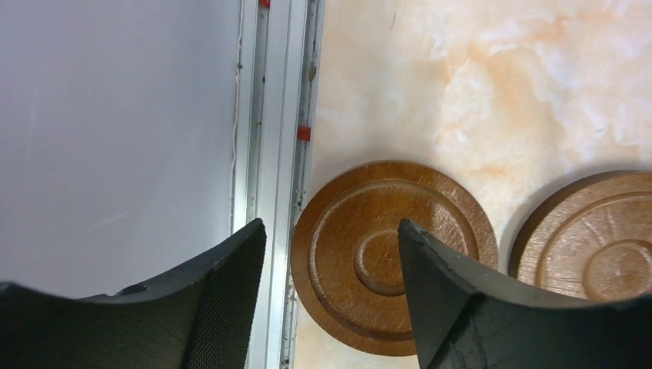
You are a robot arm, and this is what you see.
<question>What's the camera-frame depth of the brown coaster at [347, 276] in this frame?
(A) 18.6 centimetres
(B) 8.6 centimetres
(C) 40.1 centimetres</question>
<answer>A</answer>
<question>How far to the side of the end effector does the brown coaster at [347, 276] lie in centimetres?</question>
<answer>Right: 0.9 centimetres</answer>
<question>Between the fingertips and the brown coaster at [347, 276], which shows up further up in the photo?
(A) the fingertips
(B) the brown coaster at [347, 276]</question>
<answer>A</answer>
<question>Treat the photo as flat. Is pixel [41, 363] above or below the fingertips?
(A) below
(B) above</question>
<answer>A</answer>
